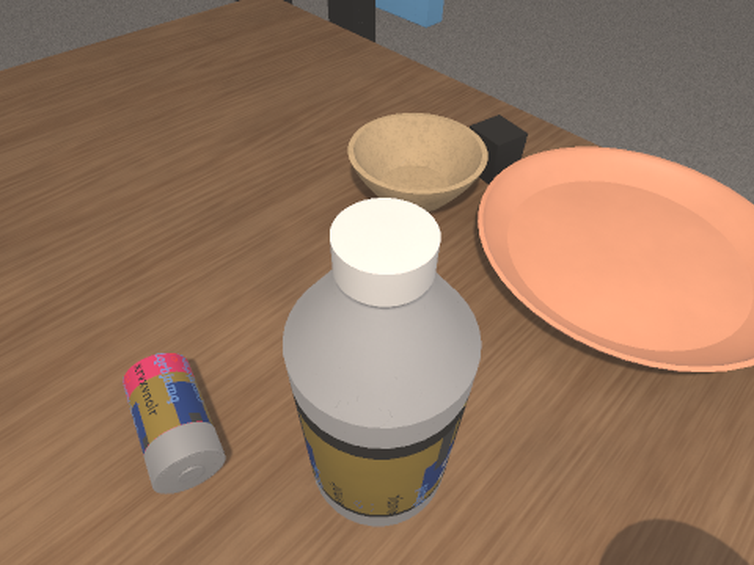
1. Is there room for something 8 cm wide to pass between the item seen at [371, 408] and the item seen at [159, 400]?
No.
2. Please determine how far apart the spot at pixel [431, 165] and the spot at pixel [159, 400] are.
27 cm.
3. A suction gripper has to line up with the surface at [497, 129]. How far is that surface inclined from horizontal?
0°.
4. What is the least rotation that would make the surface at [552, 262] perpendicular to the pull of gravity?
0°.
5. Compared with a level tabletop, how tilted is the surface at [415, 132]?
60°.
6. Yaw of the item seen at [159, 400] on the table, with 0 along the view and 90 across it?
31°.
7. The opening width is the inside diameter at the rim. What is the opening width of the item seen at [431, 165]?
10 cm.
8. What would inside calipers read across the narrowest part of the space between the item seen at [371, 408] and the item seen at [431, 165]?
13 cm.
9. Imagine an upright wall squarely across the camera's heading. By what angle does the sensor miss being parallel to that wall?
49°.
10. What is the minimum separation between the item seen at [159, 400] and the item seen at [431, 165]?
17 cm.
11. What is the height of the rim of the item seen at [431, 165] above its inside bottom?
3 cm.
